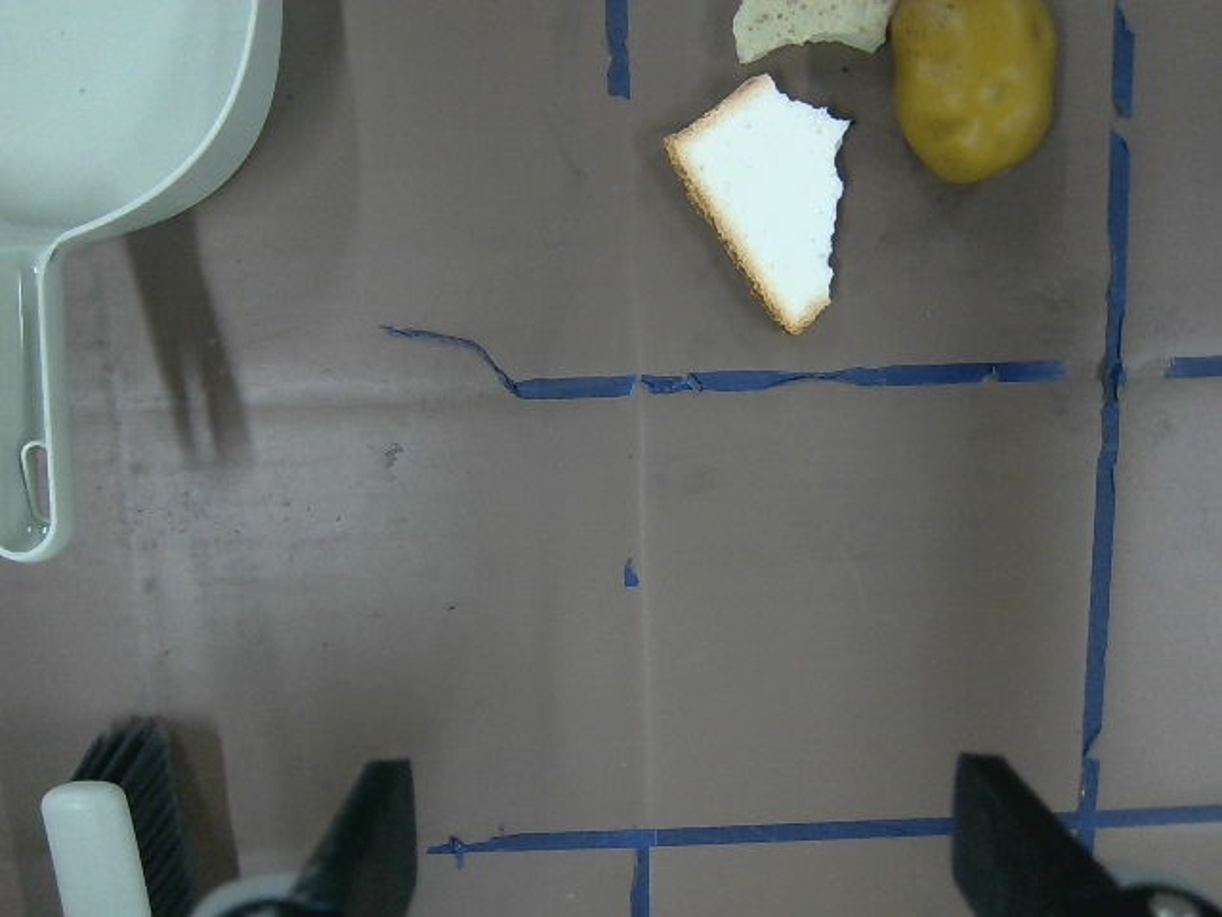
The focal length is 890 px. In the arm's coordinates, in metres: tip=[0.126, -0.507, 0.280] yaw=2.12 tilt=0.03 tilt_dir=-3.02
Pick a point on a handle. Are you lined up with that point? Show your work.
Handle: at (35, 453)
Where the gripper would land: (633, 527)
Error right in the picture ~ -0.253 m
Error up in the picture ~ 0.048 m
Picture right, in the arm's axes = (cos(yaw), sin(yaw)) = (cos(2.12), sin(2.12)) = (-0.522, 0.853)
Picture up, in the arm's axes = (-sin(yaw), cos(yaw)) = (-0.853, -0.522)
Move = error right * picture right + error up * picture up = -0.253 * (-0.522, 0.853) + 0.048 * (-0.853, -0.522) = (0.091, -0.241) m
New position = tip + move = (0.126, -0.507) + (0.091, -0.241) = (0.217, -0.748) m
Distance to move = sqrt(0.091**2 + (-0.241)**2) = 0.258 m
Lined up (within 0.02 m)? 0.258 >= 0.02, so no
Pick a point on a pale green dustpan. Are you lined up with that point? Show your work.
Pale green dustpan: at (134, 100)
Where the gripper would land: (633, 527)
Error right in the picture ~ -0.228 m
Error up in the picture ~ 0.208 m
Picture right, in the arm's axes = (cos(yaw), sin(yaw)) = (cos(2.12), sin(2.12)) = (-0.522, 0.853)
Picture up, in the arm's axes = (-sin(yaw), cos(yaw)) = (-0.853, -0.522)
Move = error right * picture right + error up * picture up = -0.228 * (-0.522, 0.853) + 0.208 * (-0.853, -0.522) = (-0.058, -0.303) m
New position = tip + move = (0.126, -0.507) + (-0.058, -0.303) = (0.068, -0.810) m
Distance to move = sqrt((-0.058)**2 + (-0.303)**2) = 0.309 m
Lined up (within 0.02 m)? 0.309 >= 0.02, so no
